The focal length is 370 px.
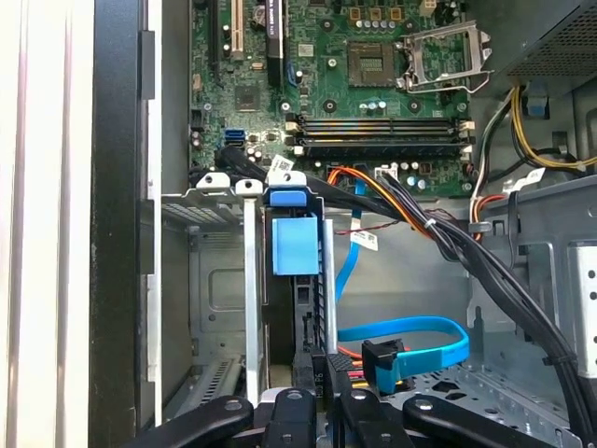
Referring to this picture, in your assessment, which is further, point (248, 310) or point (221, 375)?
point (221, 375)

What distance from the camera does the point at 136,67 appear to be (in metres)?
0.157

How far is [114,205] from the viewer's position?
151 mm

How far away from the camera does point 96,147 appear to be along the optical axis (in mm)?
153

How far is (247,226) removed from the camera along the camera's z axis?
0.174 m

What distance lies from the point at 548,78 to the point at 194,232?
12.97 inches

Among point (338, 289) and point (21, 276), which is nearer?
point (338, 289)

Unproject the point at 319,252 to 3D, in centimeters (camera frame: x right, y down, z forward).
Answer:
(1.1, 1.1, 17.9)

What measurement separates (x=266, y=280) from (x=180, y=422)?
0.277 feet

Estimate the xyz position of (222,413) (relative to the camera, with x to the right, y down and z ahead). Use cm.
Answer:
(-2.0, 4.9, 9.9)

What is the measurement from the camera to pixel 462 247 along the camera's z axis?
0.255 metres

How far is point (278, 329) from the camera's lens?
0.172 m

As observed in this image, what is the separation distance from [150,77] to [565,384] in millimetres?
258

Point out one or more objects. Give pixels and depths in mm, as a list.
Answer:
- disk (294,247): 170 mm

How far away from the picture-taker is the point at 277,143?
31.7 centimetres

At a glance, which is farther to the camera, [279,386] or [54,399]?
[54,399]

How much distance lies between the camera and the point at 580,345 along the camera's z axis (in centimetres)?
17.3

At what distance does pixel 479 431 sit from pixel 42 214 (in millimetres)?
355
